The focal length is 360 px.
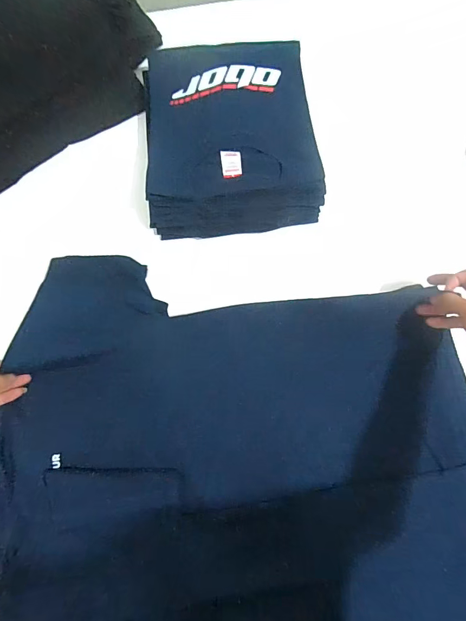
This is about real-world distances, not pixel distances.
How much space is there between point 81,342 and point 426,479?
559 mm

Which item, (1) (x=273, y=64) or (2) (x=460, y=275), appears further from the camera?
(1) (x=273, y=64)

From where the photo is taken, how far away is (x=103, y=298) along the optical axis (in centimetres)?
56.8

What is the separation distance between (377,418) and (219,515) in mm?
299

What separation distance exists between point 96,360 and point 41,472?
0.572ft

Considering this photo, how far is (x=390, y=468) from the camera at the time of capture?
0.550 metres

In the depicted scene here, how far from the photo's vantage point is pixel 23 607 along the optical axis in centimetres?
47.7

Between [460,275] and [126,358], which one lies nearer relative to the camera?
[460,275]

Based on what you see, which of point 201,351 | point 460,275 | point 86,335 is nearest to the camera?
point 460,275

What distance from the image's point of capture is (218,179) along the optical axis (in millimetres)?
589

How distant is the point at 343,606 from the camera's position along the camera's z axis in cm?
50.4

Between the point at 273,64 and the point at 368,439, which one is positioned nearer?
the point at 368,439

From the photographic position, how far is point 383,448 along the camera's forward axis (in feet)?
1.836

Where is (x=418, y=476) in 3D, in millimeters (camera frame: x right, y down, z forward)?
(277, 247, 533)

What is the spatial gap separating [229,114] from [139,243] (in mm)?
272

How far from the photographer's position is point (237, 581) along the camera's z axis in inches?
21.34

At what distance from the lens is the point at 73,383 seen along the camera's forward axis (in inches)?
21.56

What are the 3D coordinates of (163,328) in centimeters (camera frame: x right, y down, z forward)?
(-11.6, 3.0, 59.4)

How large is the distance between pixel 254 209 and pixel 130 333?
0.967 ft

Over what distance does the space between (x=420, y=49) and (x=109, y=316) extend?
0.906 metres

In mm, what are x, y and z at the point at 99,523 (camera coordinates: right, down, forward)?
(-200, 319, 537)

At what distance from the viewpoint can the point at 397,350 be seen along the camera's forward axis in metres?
0.567

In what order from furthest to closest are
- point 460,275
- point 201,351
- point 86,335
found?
point 201,351, point 86,335, point 460,275
